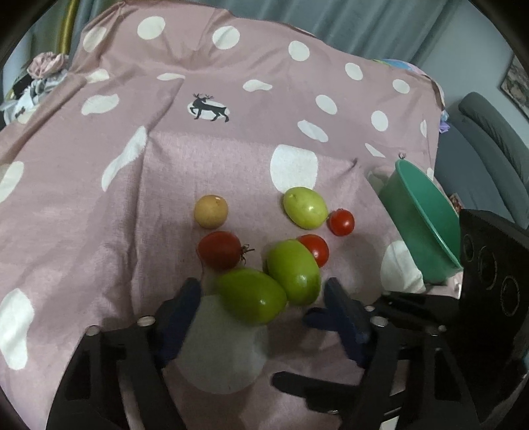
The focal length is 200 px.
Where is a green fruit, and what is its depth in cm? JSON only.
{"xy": [251, 295], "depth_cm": 11.6}
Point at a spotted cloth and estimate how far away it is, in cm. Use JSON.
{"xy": [99, 205], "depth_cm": 12.6}
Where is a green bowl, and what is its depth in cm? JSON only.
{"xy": [427, 225], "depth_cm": 17.2}
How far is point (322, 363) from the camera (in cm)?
12.6
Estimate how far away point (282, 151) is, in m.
0.22
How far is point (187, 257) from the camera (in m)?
0.14
